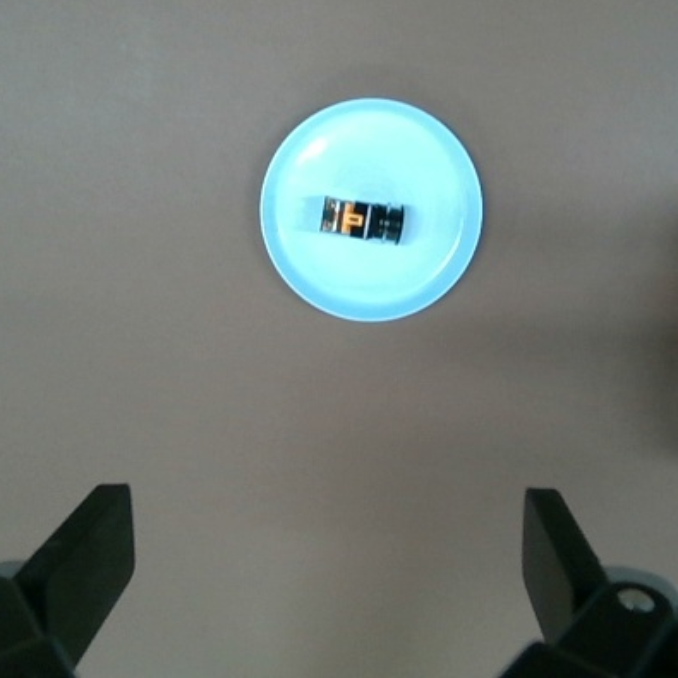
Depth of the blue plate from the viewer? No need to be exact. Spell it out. five hundred sixty-four millimetres
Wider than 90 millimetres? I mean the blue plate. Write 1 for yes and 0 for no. 1
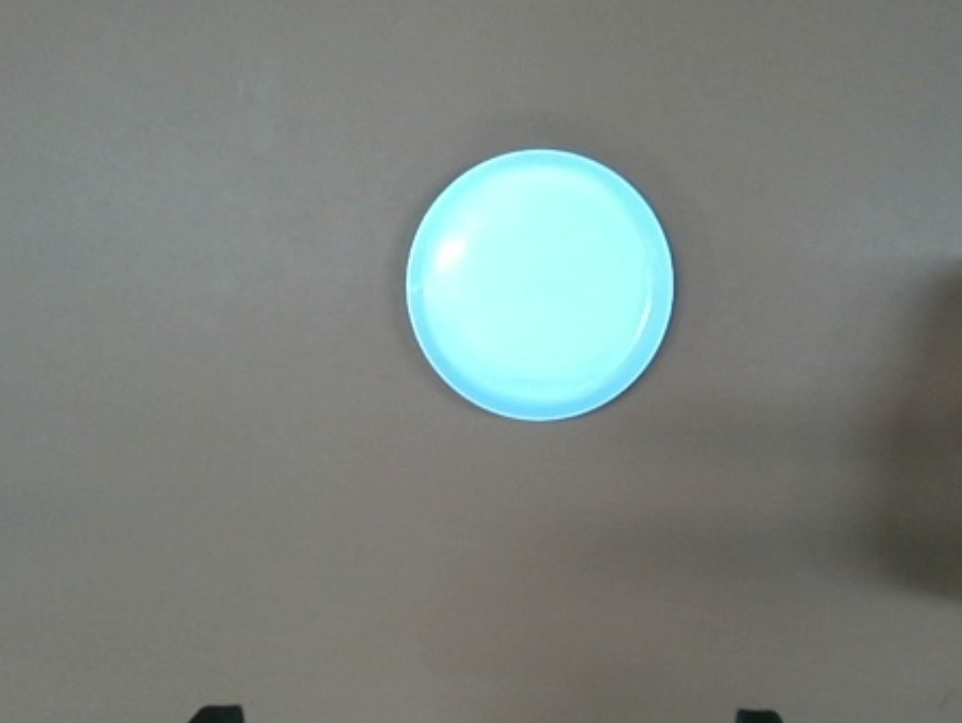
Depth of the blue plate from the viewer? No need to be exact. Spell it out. five hundred eighty-eight millimetres
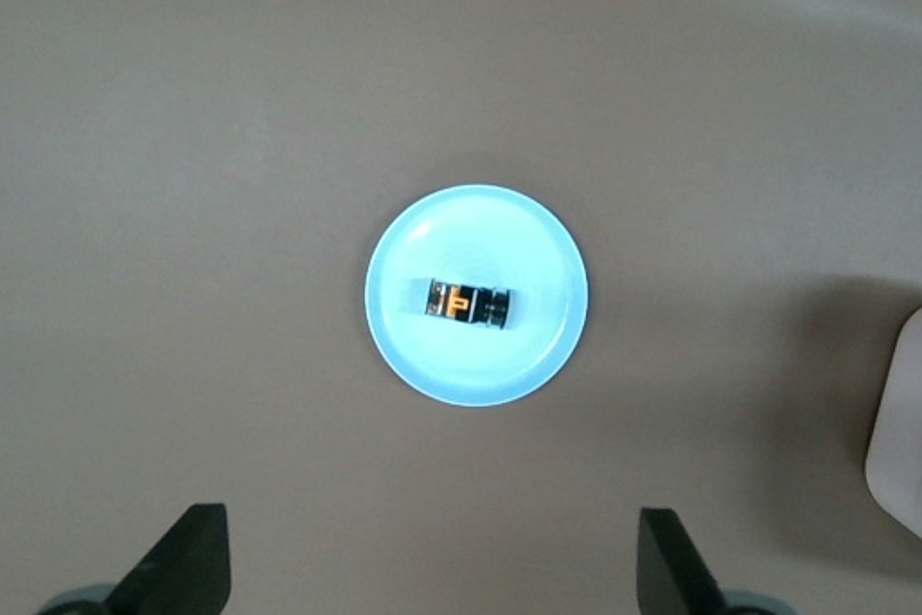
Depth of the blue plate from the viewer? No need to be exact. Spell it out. five hundred ninety-five millimetres
